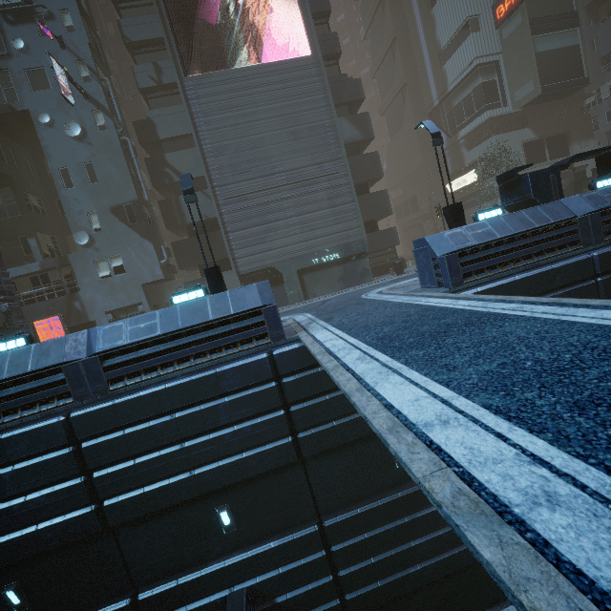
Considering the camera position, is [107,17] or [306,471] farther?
[107,17]

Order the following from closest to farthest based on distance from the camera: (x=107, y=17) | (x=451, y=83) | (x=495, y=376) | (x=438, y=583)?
(x=495, y=376) → (x=438, y=583) → (x=107, y=17) → (x=451, y=83)

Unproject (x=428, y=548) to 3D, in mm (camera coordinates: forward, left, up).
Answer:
(10688, -4292, -8500)

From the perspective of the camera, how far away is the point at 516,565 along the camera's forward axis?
5.58 ft

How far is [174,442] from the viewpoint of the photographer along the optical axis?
30.1ft

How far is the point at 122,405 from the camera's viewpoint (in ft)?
28.9

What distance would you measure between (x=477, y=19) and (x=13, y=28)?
127ft

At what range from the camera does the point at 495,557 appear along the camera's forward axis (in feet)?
5.82

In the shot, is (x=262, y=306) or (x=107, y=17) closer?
(x=262, y=306)

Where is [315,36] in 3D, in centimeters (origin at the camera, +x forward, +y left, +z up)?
(1959, -64, 1724)

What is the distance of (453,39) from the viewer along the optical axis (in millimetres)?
32719

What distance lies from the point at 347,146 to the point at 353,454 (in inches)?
880

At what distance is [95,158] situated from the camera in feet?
64.2

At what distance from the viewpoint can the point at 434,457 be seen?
2.70 meters

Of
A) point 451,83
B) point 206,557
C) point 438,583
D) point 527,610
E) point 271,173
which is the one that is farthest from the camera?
point 451,83

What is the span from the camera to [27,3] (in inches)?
727

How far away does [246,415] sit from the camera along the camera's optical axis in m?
9.40

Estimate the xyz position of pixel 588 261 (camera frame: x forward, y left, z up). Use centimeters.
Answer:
(1096, -1016, 159)

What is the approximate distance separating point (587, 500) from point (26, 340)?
13.8 meters

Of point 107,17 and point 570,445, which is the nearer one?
point 570,445

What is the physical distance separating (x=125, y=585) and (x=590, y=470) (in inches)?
503

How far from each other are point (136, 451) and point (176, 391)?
205cm

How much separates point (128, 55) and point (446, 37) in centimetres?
3338
